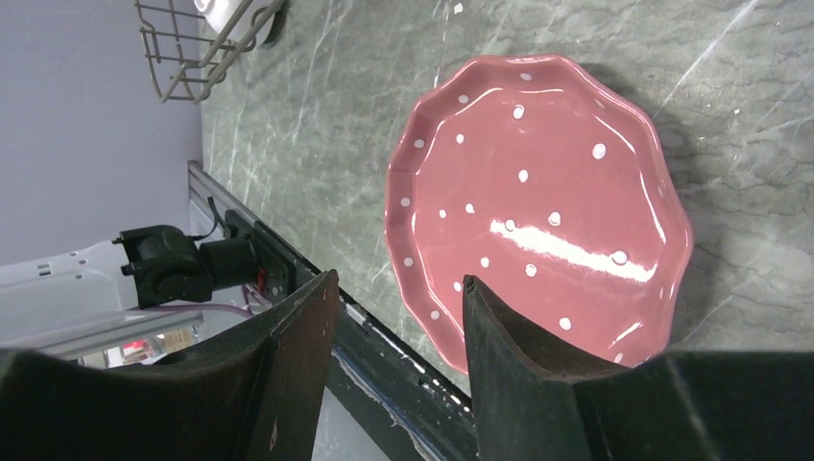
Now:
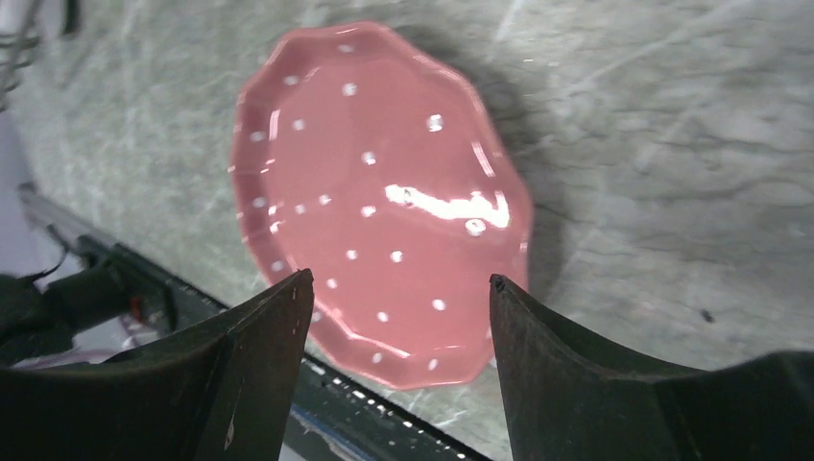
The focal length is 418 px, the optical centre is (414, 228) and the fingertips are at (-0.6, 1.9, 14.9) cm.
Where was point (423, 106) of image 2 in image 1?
[591, 135]
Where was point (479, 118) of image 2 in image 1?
[651, 152]
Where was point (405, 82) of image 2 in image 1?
[576, 112]
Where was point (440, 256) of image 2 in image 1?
[575, 278]
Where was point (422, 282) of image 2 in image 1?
[552, 300]
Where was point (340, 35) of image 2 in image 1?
[524, 64]
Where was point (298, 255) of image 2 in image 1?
[429, 255]
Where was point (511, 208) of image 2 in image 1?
[666, 243]
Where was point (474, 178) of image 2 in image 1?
[630, 208]
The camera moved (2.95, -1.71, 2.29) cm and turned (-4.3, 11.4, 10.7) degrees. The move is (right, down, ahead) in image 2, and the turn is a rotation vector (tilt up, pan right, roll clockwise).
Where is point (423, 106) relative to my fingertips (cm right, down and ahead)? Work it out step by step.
Match in image 1: (591, 135)
Lens distortion: small
Without the rotation = (591, 135) rotated by (4.3, -11.4, -10.7) degrees = (481, 85)
Shift in x = 481 - 423 = 58 px
Pixels from centre = 481 - 414 = 67 px
Depth = (focal length * move right - pixels from centre * move ahead) / shift = (418 * 2.95 - 67 * 2.29) / 58 = (1233.1 - 153.43) / 58 = 1079.67 / 58 = 18.6 cm
Right of the camera = (x - centre x) * depth / focal length = (423 - 414) * 18.6 / 418 = 0.4 cm
Down from the camera = (y - centre y) * depth / focal length = (106 - 228) * 18.6 / 418 = -5.4 cm
From the fingertips = (right, down, depth) - fingertips = (0.4, -5.4, 18.6) - (-0.6, 1.9, 14.9) = (1.0, -7.3, 3.7) cm
Is that point where the fingertips would close? no
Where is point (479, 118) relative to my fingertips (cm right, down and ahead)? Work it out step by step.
Match in image 1: (651, 152)
Lens distortion: small
Without the rotation = (651, 152) rotated by (4.3, -11.4, -10.7) degrees = (536, 94)
Shift in x = 536 - 479 = 57 px
Pixels from centre = 536 - 414 = 122 px
Depth = (focal length * move right - pixels from centre * move ahead) / shift = (418 * 2.95 - 122 * 2.29) / 57 = (1233.1 - 279.38) / 57 = 953.72 / 57 = 16.7 cm
Right of the camera = (x - centre x) * depth / focal length = (479 - 414) * 16.7 / 418 = 2.6 cm
Down from the camera = (y - centre y) * depth / focal length = (118 - 228) * 16.7 / 418 = -4.4 cm
From the fingertips = (right, down, depth) - fingertips = (2.6, -4.4, 16.7) - (-0.6, 1.9, 14.9) = (3.2, -6.3, 1.8) cm
Is that point where the fingertips would close? no
